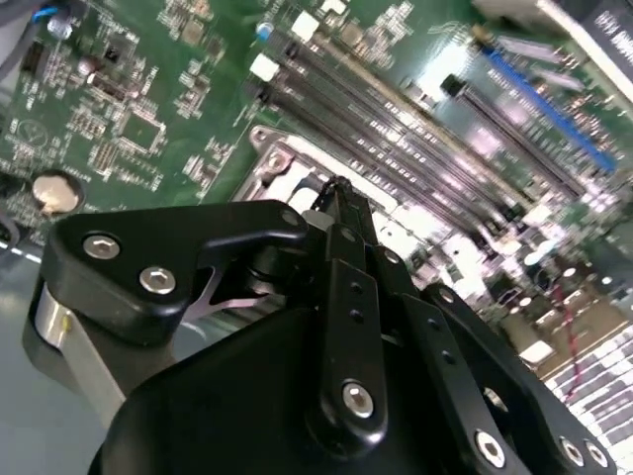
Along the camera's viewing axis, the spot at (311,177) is 18.8 cm out.
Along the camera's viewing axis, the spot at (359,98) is 17.1 cm out.
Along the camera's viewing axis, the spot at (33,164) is 18.4 cm out.
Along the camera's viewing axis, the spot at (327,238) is 11.6 cm out.
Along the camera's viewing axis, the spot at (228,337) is 7.6 cm out.
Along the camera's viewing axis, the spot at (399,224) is 20.8 cm out.
